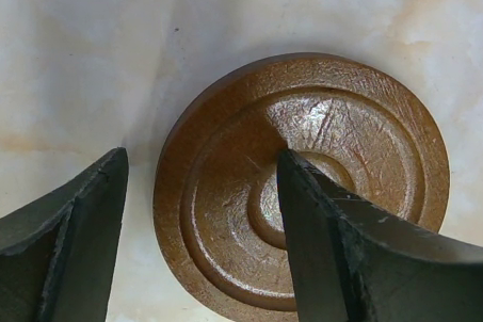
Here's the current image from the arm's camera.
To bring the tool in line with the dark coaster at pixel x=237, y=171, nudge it right.
